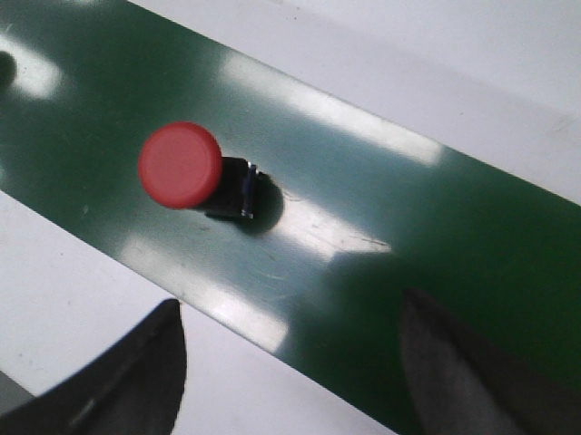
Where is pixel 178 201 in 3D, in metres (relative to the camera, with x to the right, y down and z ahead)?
(-0.044, -0.002, 0.179)

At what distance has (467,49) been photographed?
321 millimetres

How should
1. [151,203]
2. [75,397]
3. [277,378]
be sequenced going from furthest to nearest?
[277,378], [151,203], [75,397]

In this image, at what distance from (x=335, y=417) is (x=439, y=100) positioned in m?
0.232

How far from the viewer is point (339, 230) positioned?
0.819 ft

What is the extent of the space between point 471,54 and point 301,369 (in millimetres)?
244

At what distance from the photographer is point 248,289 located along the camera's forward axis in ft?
0.835

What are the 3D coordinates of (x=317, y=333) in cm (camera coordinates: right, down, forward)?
(1.6, 6.9, 24.5)

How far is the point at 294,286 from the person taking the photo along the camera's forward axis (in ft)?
0.821

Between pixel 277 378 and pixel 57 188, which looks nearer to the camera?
pixel 57 188

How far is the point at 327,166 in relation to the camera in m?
0.255

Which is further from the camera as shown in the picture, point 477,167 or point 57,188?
point 57,188

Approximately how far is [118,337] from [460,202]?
261mm

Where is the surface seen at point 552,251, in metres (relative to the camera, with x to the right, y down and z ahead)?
(0.134, 0.022, 0.229)

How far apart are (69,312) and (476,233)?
0.298 metres

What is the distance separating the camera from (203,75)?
276mm

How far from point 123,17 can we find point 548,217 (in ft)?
0.917

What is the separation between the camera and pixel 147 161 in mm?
182

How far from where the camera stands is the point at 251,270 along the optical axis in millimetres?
256

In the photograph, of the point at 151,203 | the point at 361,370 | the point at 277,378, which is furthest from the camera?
the point at 277,378

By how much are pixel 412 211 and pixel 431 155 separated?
33 mm

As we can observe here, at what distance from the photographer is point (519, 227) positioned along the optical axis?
0.764 feet
